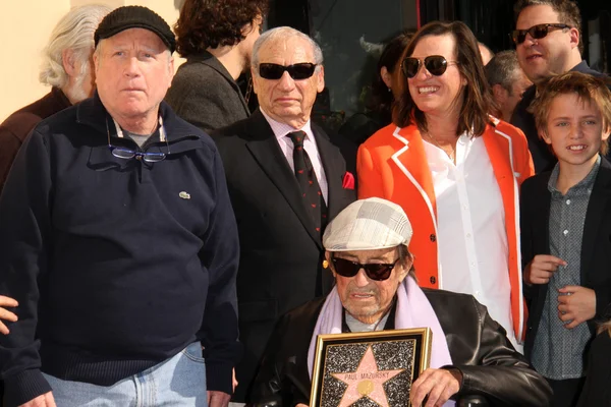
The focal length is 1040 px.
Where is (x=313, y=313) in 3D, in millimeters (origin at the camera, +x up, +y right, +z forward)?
(-425, 29, 4008)

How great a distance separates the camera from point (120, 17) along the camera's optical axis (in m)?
3.58

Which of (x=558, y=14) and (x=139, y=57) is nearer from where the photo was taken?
(x=139, y=57)

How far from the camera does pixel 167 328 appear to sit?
3.47 m

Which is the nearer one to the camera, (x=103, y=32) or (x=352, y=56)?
(x=103, y=32)

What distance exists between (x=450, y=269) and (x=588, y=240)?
0.60m

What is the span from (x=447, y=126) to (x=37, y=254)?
2.08m

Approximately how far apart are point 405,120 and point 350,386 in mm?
1566

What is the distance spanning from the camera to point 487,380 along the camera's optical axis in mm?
3666

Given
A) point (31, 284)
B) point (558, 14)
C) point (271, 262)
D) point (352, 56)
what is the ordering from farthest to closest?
point (352, 56), point (558, 14), point (271, 262), point (31, 284)

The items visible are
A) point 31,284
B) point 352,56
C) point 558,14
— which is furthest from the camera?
point 352,56

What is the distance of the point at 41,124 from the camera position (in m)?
3.48

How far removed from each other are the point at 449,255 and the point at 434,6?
4.05 metres

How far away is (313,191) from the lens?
14.6 feet

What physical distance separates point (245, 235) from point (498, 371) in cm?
121

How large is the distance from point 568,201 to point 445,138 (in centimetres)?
61

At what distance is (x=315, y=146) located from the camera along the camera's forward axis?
4.62m

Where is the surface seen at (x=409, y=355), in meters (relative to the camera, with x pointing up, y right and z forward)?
(-0.52, 0.36, 3.59)

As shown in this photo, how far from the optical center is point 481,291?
14.6ft

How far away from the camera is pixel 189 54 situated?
5.05m

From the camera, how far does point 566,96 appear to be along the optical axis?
4.56 metres

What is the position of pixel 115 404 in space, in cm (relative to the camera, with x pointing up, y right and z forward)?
(-66, -62, 340)

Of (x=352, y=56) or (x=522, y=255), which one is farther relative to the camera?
(x=352, y=56)
